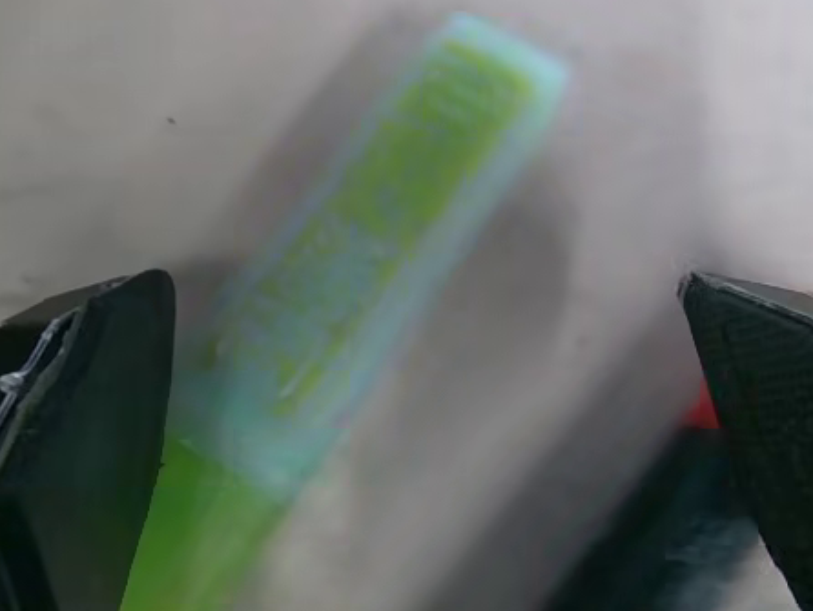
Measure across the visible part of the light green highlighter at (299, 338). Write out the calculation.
Physical size: about 2.4 cm
Edge pixels: (225, 288), (370, 386)
Size in the image = sqrt((370 - 225)^2 + (386 - 288)^2) = 175 px
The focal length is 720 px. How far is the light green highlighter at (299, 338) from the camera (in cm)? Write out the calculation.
Depth = focal length * physical size / size in the image = 720 * 2.4 / 175 = 9.9 cm
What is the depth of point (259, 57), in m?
0.113
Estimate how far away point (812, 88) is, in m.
0.129
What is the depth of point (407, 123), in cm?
11.0
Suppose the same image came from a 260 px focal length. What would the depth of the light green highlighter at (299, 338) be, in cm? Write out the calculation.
Depth = focal length * physical size / size in the image = 260 * 2.4 / 175 = 3.6 cm
